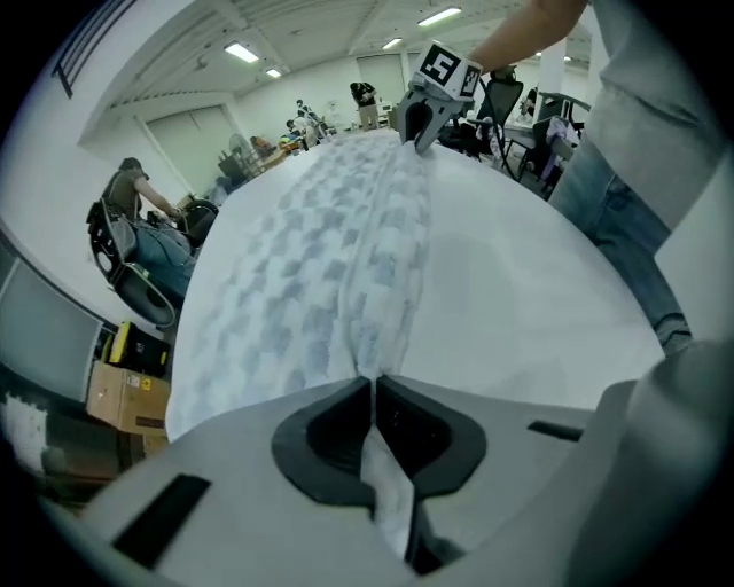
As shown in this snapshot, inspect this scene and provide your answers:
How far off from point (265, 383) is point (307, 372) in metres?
0.04

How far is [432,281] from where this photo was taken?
141 millimetres

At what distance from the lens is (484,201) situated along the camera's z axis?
0.19 m

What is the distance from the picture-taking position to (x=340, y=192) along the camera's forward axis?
239 mm

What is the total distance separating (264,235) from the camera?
0.22 metres

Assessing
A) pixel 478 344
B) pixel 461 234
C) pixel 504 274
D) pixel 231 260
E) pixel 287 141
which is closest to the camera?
pixel 478 344

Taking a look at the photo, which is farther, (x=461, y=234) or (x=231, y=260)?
(x=231, y=260)

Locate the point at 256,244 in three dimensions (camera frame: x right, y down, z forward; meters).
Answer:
(-0.159, -0.065, 0.215)

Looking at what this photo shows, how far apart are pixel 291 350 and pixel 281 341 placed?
14mm

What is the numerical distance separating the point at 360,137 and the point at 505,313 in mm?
559

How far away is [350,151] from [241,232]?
0.30 m

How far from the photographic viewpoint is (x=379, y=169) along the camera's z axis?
0.851ft

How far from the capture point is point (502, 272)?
0.444 feet

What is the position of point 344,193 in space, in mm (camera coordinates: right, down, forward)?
(-37, -145, 235)

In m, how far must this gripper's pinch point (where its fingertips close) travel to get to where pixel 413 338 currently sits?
0.03

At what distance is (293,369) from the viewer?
0.397 feet

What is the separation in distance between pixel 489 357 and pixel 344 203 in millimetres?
234

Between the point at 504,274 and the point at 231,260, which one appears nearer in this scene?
the point at 504,274

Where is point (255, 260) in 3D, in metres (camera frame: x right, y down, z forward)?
(-0.145, -0.039, 0.196)

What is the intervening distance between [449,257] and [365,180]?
0.19 meters

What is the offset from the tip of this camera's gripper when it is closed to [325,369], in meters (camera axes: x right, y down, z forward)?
(-0.042, 0.007, 0.014)

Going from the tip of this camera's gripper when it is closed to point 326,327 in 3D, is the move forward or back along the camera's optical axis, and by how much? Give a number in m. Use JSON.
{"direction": "forward", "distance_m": 0.024}

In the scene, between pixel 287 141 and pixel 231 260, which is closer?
pixel 231 260

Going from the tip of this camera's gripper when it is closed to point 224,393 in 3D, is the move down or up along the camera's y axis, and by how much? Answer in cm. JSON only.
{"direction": "down", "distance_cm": 4.1}

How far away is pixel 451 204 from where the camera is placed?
191mm

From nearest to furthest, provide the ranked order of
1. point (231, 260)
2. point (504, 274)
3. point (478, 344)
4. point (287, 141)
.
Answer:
point (478, 344) < point (504, 274) < point (231, 260) < point (287, 141)

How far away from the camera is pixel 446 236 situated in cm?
16.5
